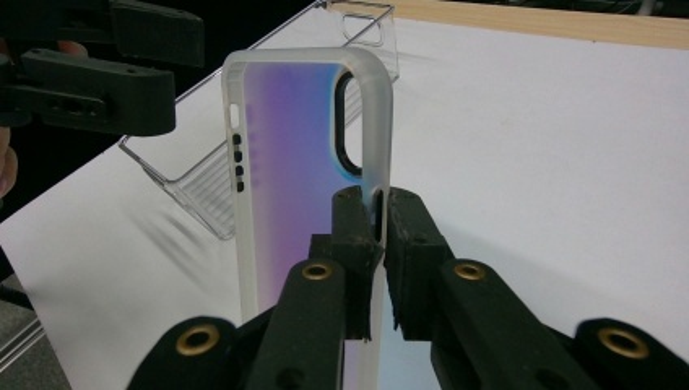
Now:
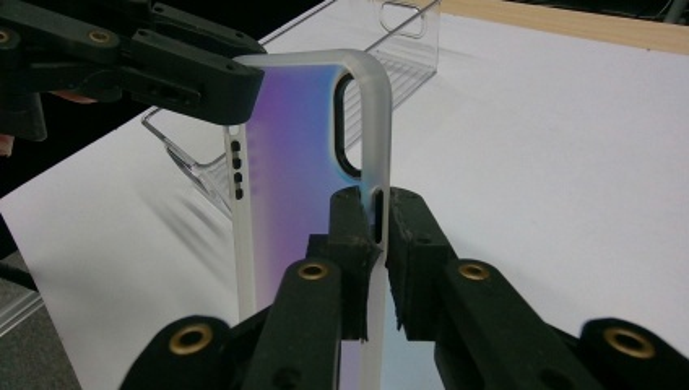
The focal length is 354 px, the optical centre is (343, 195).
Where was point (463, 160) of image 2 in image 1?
[420, 157]
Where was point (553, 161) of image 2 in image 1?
[501, 153]
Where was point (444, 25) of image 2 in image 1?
[405, 30]
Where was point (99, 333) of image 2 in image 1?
[92, 343]
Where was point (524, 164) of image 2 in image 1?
[475, 158]
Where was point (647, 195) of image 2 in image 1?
[584, 178]
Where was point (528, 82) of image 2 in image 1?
[482, 79]
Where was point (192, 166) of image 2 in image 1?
[164, 183]
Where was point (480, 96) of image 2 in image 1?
[437, 96]
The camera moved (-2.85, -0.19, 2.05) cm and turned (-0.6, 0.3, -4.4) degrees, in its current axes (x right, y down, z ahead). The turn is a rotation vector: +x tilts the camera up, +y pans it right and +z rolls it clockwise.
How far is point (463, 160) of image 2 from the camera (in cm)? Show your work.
In image 1: (420, 157)
Lens distortion: small
Without the rotation = (420, 157) rotated by (0.6, -0.3, 4.4) degrees = (421, 159)
Parallax in x = 421 - 463 = -42 px
Pixels from centre = 421 - 343 = 78 px
Depth = (focal length · move right - pixels from centre · move ahead) / parallax = (354 · (-2.85) - 78 · 2.05) / (-42) = (-1008.9 - 159.9) / (-42) = -1168.8 / (-42) = 27.8 cm
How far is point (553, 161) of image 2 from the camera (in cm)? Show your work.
In image 1: (501, 153)
Lens distortion: small
Without the rotation = (501, 153) rotated by (0.6, -0.3, 4.4) degrees = (502, 162)
Parallax in x = 502 - 553 = -51 px
Pixels from centre = 502 - 343 = 159 px
Depth = (focal length · move right - pixels from centre · move ahead) / parallax = (354 · (-2.85) - 159 · 2.05) / (-51) = (-1008.9 - 325.95) / (-51) = -1334.85 / (-51) = 26.2 cm
